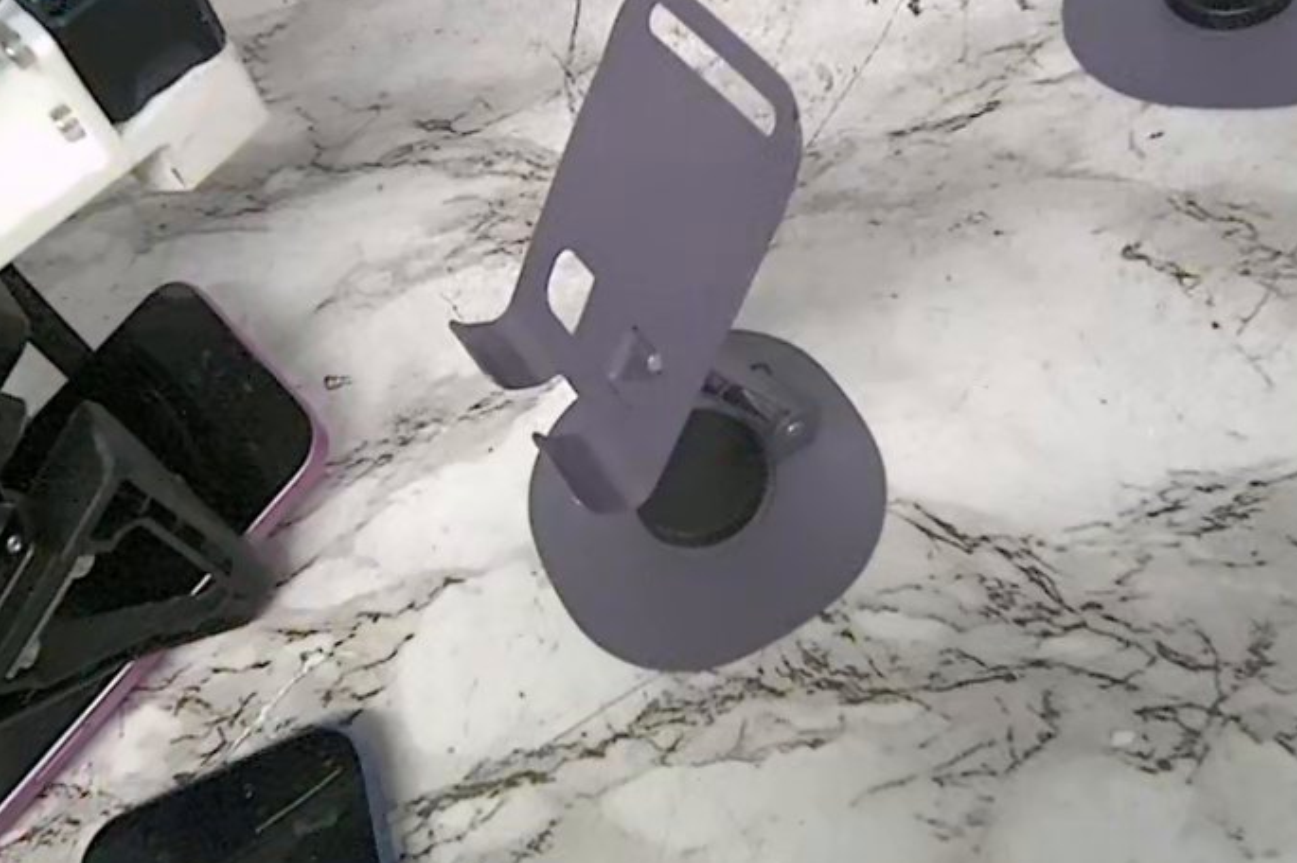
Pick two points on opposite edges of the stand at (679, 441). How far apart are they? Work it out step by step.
Real size ≈ 12.4 cm
Edge pixels: (592, 83), (732, 657)
Apparent size = √((732 − 592)² + (657 − 83)²) = 591 px
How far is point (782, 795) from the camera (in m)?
0.27
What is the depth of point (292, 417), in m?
0.35
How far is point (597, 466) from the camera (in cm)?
25.4
